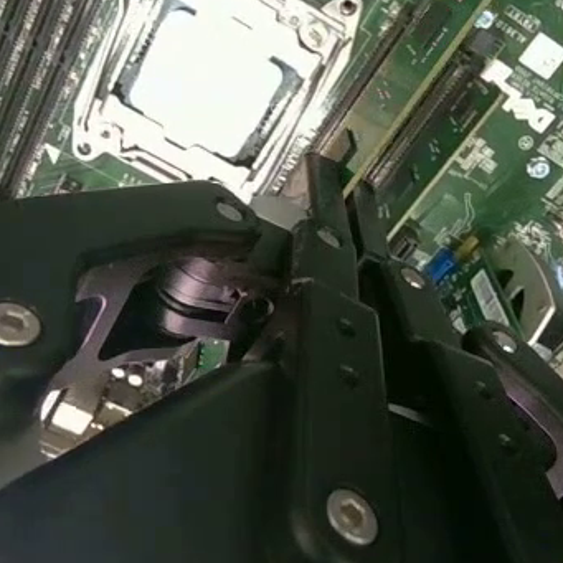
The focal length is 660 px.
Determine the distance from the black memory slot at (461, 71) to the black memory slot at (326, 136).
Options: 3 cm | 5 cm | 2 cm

5 cm

